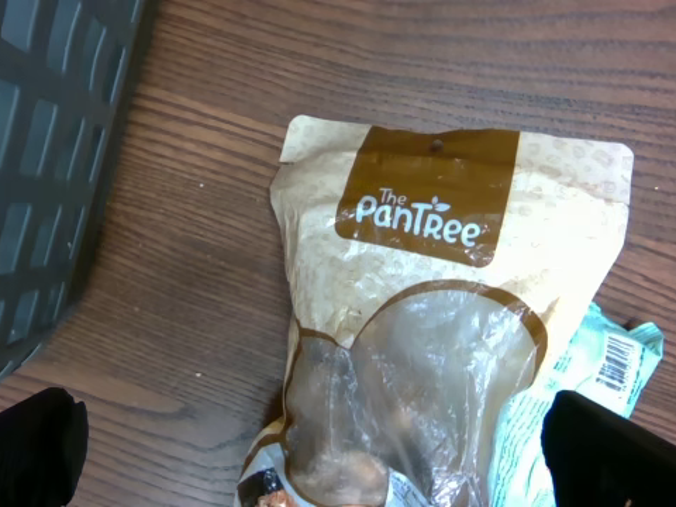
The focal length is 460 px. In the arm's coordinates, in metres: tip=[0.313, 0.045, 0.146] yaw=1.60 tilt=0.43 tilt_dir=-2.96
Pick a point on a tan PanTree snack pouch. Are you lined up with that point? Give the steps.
Tan PanTree snack pouch: at (455, 227)
Where the gripper would land: (312, 322)
Gap right in the image ≈ 0.060 m
Gap up in the image ≈ 0.043 m
Image right, in the arm's axes = (cos(yaw), sin(yaw)) = (cos(1.60), sin(1.60)) = (-0.029, 1.000)
Image up, in the arm's axes = (-sin(yaw), cos(yaw)) = (-1.000, -0.029)
Move = gap right × image right + gap up × image up = 0.060 × (-0.029, 1.000) + 0.043 × (-1.000, -0.029) = (-0.045, 0.059) m
Target = tip + move = (0.313, 0.045) + (-0.045, 0.059) = (0.268, 0.104) m
Distance to move = √((-0.045)² + 0.059²) = 0.074 m
Lined up (within 0.02 m)? 0.074 ≥ 0.02, so no
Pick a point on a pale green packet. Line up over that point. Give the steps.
Pale green packet: at (609, 361)
Where the gripper would land: (312, 322)
Gap right in the image ≈ 0.141 m
Gap up in the image ≈ -0.018 m
Image right, in the arm's axes = (cos(yaw), sin(yaw)) = (cos(1.60), sin(1.60)) = (-0.029, 1.000)
Image up, in the arm's axes = (-sin(yaw), cos(yaw)) = (-1.000, -0.029)
Move = gap right × image right + gap up × image up = 0.141 × (-0.029, 1.000) + (-0.018) × (-1.000, -0.029) = (0.014, 0.142) m
Target = tip + move = (0.313, 0.045) + (0.014, 0.142) = (0.327, 0.187) m
Distance to move = √(0.014² + 0.142²) = 0.143 m
Lined up already (within 0.02 m)? 0.143 ≥ 0.02, so no
